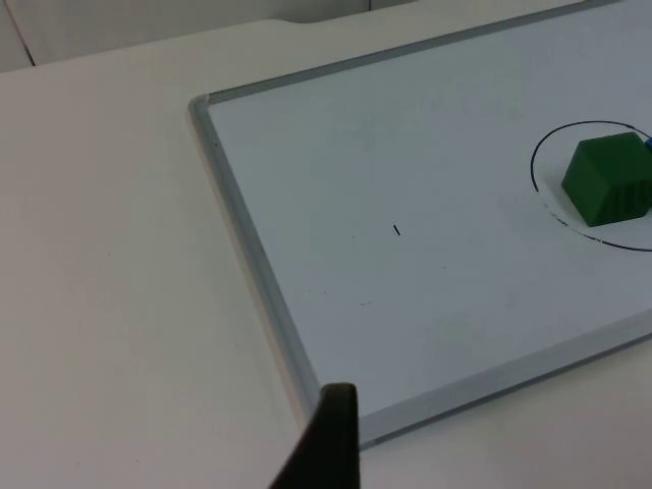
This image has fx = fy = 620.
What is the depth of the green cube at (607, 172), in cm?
50.2
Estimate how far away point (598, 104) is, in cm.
61.1
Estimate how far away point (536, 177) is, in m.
0.548
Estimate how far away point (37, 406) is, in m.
0.423
